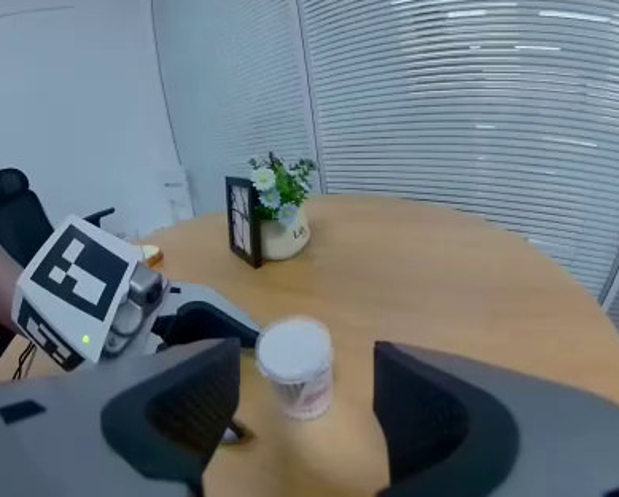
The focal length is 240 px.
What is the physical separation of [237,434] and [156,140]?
1.778m

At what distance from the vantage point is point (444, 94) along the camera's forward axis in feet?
1.850

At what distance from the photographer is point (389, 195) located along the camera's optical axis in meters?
0.811

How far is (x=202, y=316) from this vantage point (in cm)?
21.8

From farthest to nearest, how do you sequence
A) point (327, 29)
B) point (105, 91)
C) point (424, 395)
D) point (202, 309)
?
1. point (105, 91)
2. point (327, 29)
3. point (202, 309)
4. point (424, 395)

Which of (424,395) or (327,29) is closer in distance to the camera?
(424,395)

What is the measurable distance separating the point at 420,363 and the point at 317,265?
0.343m

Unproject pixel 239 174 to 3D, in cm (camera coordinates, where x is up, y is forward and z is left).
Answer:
(38.1, 117.6, 36.3)

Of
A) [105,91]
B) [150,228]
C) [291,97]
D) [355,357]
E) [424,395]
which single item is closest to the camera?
[424,395]

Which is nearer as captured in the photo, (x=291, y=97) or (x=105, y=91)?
(x=291, y=97)

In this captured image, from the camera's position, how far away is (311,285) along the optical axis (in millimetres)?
367

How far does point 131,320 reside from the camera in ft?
0.494

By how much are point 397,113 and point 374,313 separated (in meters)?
0.653

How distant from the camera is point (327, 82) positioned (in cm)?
73.1

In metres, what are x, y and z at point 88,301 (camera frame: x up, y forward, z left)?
(-0.037, 0.119, 0.140)

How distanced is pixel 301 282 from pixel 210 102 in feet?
3.838

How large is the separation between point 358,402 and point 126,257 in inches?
9.07

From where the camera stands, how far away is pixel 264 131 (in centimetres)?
97.0

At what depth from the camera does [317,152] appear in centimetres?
88.3

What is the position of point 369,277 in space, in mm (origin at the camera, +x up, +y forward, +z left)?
(-46, 366, -93)

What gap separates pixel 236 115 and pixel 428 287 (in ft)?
3.620

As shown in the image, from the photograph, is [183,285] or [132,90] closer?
[183,285]

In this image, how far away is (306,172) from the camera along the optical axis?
0.432 m
